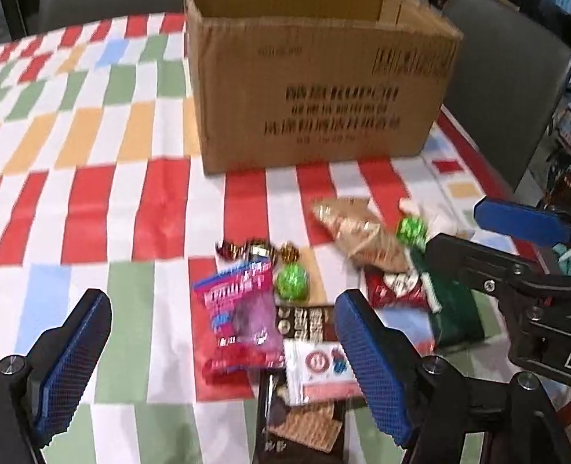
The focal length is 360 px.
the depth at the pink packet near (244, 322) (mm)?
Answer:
217 mm.
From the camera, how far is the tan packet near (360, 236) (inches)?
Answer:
10.0 in.
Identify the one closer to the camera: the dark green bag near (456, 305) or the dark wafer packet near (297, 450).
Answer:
The dark wafer packet.
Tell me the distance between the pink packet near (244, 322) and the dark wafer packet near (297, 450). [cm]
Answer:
8.7 cm.
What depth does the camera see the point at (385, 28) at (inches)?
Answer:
9.1 in.
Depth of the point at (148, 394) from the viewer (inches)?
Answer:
7.9 in.
